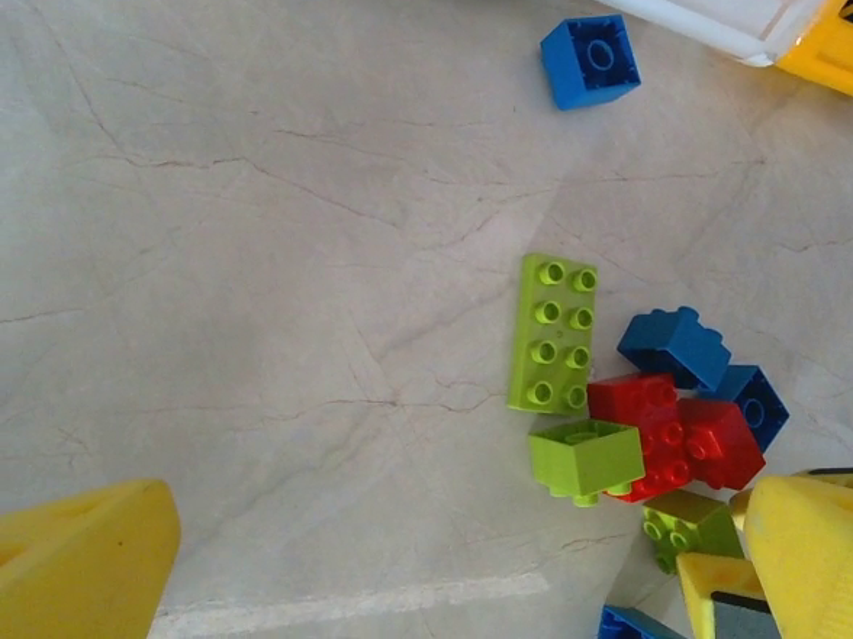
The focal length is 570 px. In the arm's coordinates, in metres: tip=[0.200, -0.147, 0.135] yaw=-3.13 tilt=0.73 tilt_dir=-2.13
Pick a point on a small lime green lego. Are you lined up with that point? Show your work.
Small lime green lego: at (549, 374)
Where the gripper would land if lowered straight down: (313, 437)
Offset right in the picture ≈ 0.090 m
Offset up in the picture ≈ 0.021 m
Picture right, in the arm's axes = (cos(yaw), sin(yaw)) = (cos(-3.13), sin(-3.13)) = (-1.000, -0.012)
Picture up, in the arm's axes = (-sin(yaw), cos(yaw)) = (0.012, -1.000)
Move = offset right * picture right + offset up * picture up = 0.090 * (-1.000, -0.012) + 0.021 * (0.012, -1.000) = (-0.090, -0.022) m
New position = tip + move = (0.200, -0.147) + (-0.090, -0.022) = (0.110, -0.169) m
Distance to move = sqrt((-0.090)^2 + (-0.022)^2) = 0.093 m
Lined up (within 0.02 m)? 0.093 >= 0.02, so no
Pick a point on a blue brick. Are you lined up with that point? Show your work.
Blue brick: at (743, 386)
Where the gripper would land if lowered straight down: (313, 437)
Offset right in the picture ≈ 0.182 m
Offset up in the picture ≈ 0.015 m
Picture right, in the arm's axes = (cos(yaw), sin(yaw)) = (cos(-3.13), sin(-3.13)) = (-1.000, -0.012)
Picture up, in the arm's axes = (-sin(yaw), cos(yaw)) = (0.012, -1.000)
Move = offset right * picture right + offset up * picture up = 0.182 * (-1.000, -0.012) + 0.015 * (0.012, -1.000) = (-0.182, -0.017) m
New position = tip + move = (0.200, -0.147) + (-0.182, -0.017) = (0.018, -0.164) m
Distance to move = sqrt((-0.182)^2 + (-0.017)^2) = 0.183 m
Lined up (within 0.02 m)? 0.183 >= 0.02, so no
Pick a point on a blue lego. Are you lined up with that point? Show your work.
Blue lego: at (588, 58)
Where the gripper would land if lowered straight down: (313, 437)
Offset right in the picture ≈ 0.103 m
Offset up in the picture ≈ 0.151 m
Picture right, in the arm's axes = (cos(yaw), sin(yaw)) = (cos(-3.13), sin(-3.13)) = (-1.000, -0.012)
Picture up, in the arm's axes = (-sin(yaw), cos(yaw)) = (0.012, -1.000)
Move = offset right * picture right + offset up * picture up = 0.103 * (-1.000, -0.012) + 0.151 * (0.012, -1.000) = (-0.101, -0.152) m
New position = tip + move = (0.200, -0.147) + (-0.101, -0.152) = (0.099, -0.299) m
Distance to move = sqrt((-0.101)^2 + (-0.152)^2) = 0.182 m
Lined up (within 0.02 m)? 0.182 >= 0.02, so no
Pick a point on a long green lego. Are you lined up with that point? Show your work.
Long green lego: at (685, 522)
Where the gripper would land if lowered straight down: (313, 437)
Offset right in the picture ≈ 0.143 m
Offset up in the picture ≈ -0.039 m
Picture right, in the arm's axes = (cos(yaw), sin(yaw)) = (cos(-3.13), sin(-3.13)) = (-1.000, -0.012)
Picture up, in the arm's axes = (-sin(yaw), cos(yaw)) = (0.012, -1.000)
Move = offset right * picture right + offset up * picture up = 0.143 * (-1.000, -0.012) + (-0.039) * (0.012, -1.000) = (-0.143, 0.037) m
New position = tip + move = (0.200, -0.147) + (-0.143, 0.037) = (0.057, -0.110) m
Distance to move = sqrt((-0.143)^2 + 0.037^2) = 0.148 m
Lined up (within 0.02 m)? 0.148 >= 0.02, so no
